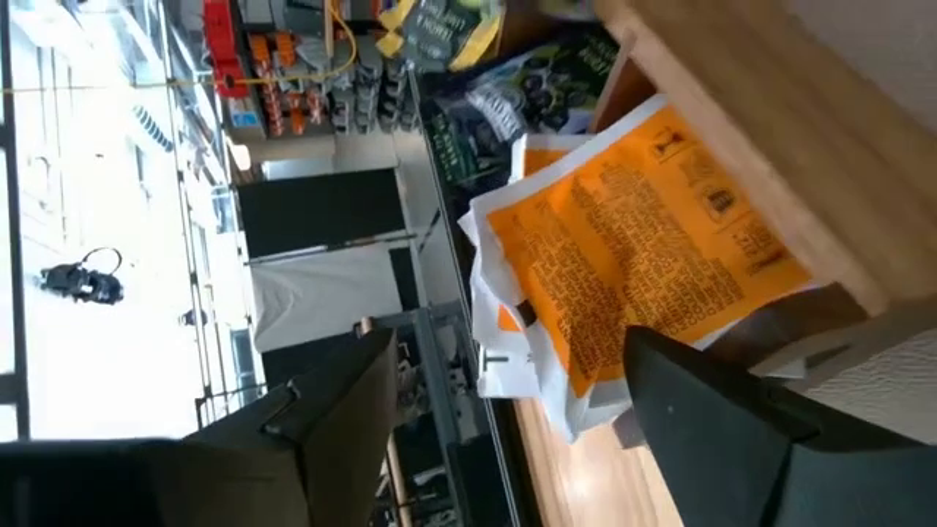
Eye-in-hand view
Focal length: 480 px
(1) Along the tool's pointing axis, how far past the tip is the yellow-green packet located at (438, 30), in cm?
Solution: Approximately 13cm.
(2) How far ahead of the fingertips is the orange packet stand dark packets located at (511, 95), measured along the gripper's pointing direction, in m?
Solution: 0.09m or so.
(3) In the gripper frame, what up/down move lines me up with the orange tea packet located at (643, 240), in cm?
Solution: The TCP, moving up or down in the gripper frame to center on the orange tea packet located at (643, 240), needs to go 2cm up.
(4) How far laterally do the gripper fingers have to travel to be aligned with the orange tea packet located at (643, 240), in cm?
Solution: I'd say 3cm to the right.
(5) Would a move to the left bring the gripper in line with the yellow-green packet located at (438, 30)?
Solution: Yes.
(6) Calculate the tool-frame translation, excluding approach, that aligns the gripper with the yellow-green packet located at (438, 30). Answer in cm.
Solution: Move the gripper 3cm to the left and 8cm up.
